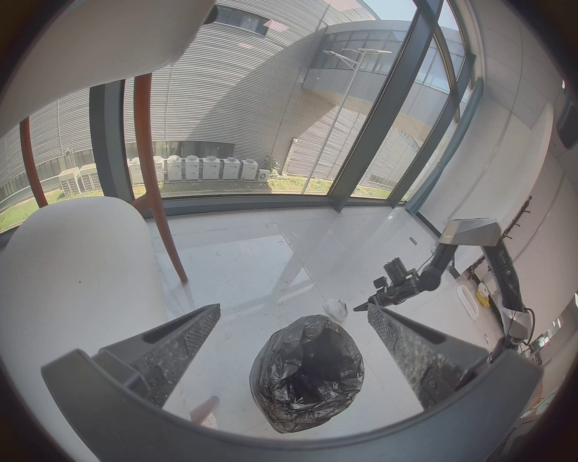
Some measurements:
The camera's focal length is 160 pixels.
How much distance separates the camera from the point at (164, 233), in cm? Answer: It's 31.6 cm away.
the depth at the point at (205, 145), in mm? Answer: About 632 mm.
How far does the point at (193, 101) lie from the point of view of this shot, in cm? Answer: Close to 46.5 cm.
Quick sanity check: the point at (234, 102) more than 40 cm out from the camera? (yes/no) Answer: yes
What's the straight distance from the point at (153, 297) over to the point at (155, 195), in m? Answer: Roughly 0.220 m.
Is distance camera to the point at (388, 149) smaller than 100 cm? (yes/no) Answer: no
